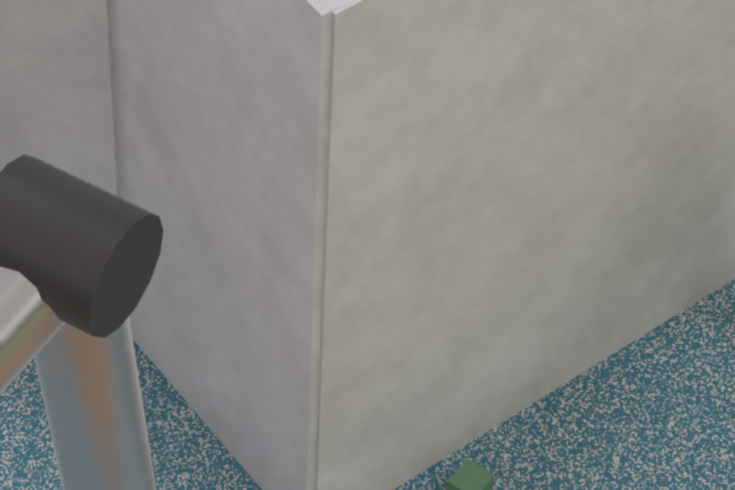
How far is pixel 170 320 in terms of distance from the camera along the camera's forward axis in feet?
7.259

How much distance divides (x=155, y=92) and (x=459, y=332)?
29.9 centimetres

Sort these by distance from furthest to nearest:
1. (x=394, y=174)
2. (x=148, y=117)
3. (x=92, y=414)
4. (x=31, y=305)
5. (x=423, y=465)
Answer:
(x=423, y=465) → (x=148, y=117) → (x=394, y=174) → (x=92, y=414) → (x=31, y=305)

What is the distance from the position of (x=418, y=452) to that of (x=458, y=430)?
0.041m

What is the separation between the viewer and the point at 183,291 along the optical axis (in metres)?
2.157

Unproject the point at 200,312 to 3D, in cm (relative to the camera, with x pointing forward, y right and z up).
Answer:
(214.8, -12.6, -5.1)

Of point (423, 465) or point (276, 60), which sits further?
point (423, 465)

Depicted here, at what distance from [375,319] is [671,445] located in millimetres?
353

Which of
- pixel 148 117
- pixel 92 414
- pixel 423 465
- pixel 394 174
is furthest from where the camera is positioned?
pixel 423 465

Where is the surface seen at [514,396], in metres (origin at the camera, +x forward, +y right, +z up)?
(2.253, 0.117, -0.121)

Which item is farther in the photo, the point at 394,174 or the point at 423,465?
the point at 423,465

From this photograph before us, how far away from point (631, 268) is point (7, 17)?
53.6 cm

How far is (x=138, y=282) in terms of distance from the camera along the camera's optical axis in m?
1.640

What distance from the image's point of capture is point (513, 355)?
7.222 feet

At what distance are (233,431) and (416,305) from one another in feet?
0.786

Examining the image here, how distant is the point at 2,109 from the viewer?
211.8 centimetres

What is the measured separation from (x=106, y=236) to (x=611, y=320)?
2.516 feet

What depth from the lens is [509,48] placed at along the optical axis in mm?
1886

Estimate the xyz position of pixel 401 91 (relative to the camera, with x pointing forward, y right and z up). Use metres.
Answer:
(1.837, 0.022, 0.099)

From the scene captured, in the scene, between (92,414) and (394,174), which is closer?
(92,414)

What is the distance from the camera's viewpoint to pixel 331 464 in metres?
2.130

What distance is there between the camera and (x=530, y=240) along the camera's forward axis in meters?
2.090

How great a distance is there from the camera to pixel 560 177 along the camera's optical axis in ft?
6.735
